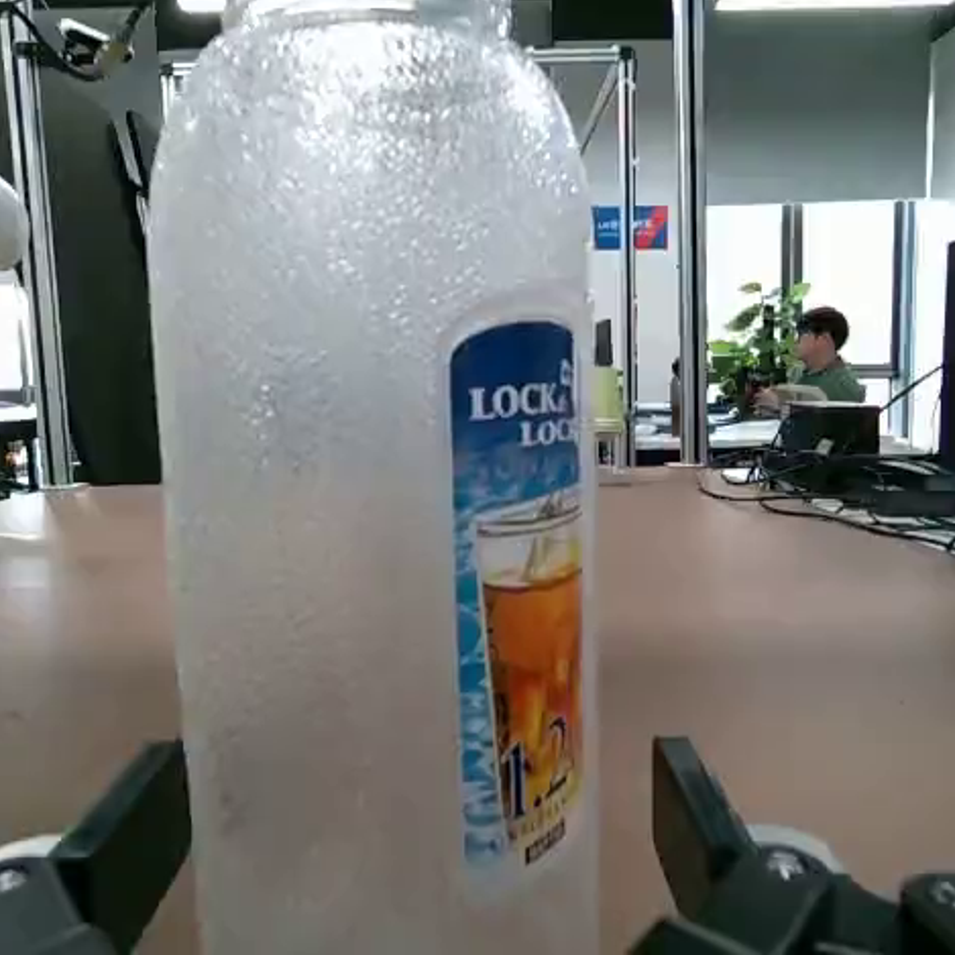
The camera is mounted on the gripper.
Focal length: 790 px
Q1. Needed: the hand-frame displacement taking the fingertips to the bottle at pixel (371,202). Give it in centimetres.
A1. left 0.7, up 10.0, back 1.9

